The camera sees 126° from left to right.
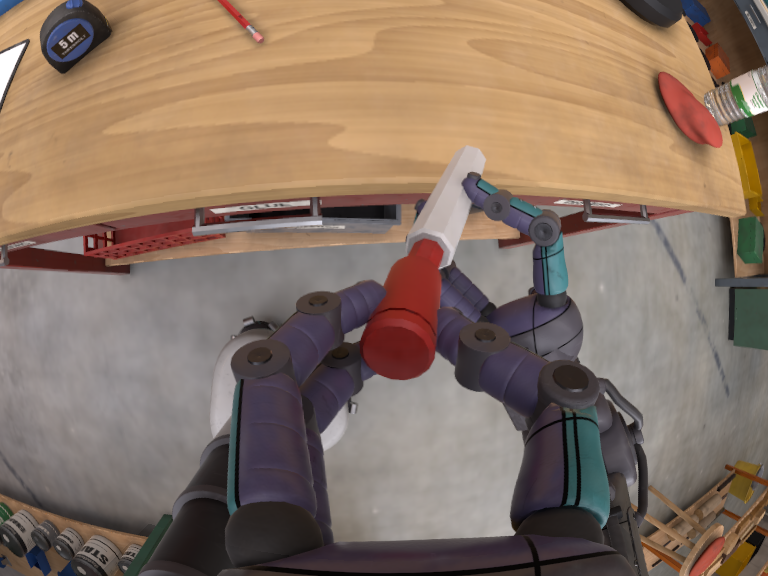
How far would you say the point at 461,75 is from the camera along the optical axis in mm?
271

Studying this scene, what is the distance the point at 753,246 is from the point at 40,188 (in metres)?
2.68

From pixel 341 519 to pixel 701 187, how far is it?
1.46 metres

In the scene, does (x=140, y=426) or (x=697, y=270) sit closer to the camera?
(x=140, y=426)

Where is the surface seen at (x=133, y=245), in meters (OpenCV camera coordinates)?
(-0.683, -0.116, 0.775)

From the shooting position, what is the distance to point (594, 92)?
0.30 metres

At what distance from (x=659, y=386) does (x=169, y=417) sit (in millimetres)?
2280

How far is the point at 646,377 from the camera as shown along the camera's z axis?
137.3 cm

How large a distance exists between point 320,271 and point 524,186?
36.16 inches

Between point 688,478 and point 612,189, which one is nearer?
point 612,189

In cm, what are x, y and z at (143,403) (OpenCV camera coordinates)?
(-89.9, 43.2, 103.7)

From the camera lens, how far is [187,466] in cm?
106.0

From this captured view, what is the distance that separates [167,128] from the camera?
0.764 ft

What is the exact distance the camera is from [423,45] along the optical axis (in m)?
0.27

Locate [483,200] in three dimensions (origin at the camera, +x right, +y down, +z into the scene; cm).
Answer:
(4.3, -3.8, 14.2)

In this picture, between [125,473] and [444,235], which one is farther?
[125,473]

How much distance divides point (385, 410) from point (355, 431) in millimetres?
132

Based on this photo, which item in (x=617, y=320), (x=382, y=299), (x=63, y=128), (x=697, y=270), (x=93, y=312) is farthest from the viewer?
(x=697, y=270)

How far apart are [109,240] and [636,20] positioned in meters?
1.36

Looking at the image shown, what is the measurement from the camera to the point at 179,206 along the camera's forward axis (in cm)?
25.8

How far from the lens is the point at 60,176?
8.45 inches

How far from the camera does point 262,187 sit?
0.816ft

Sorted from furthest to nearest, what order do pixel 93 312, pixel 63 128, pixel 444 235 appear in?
1. pixel 93 312
2. pixel 63 128
3. pixel 444 235
